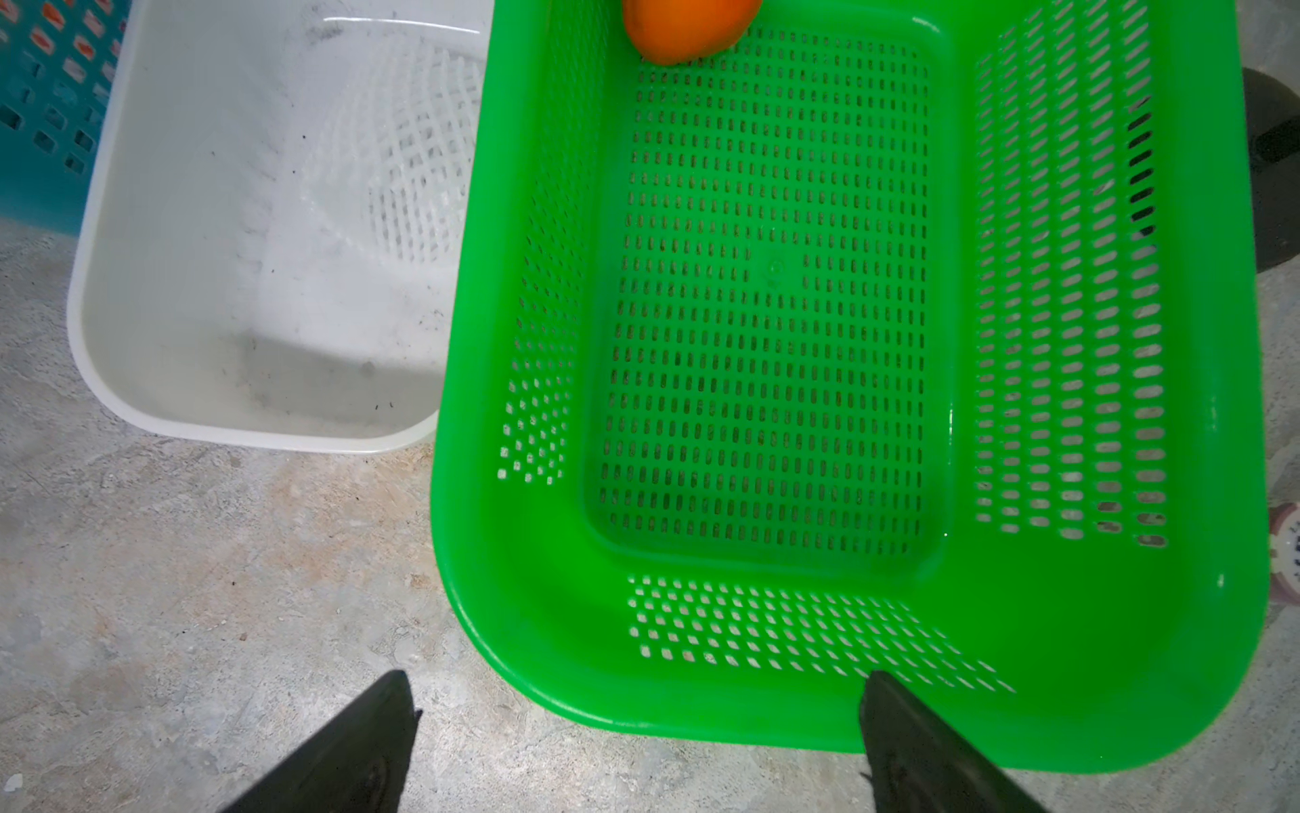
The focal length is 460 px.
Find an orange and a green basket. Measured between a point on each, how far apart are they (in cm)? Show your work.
Orange: pixel (674, 29), depth ≈ 22.4 cm
Green basket: pixel (855, 416), depth ≈ 24.2 cm
Difference across the image ≈ 20.2 cm
Depth difference = 24.2 - 22.4 = 1.8 cm
Distance = √(difference across the image² + depth difference²) = √(20.2² + 1.8²) = 20.3 cm
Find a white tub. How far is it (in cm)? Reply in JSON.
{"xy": [264, 292], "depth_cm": 24.5}
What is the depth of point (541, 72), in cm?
16.4
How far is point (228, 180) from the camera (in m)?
0.223
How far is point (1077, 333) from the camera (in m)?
0.192
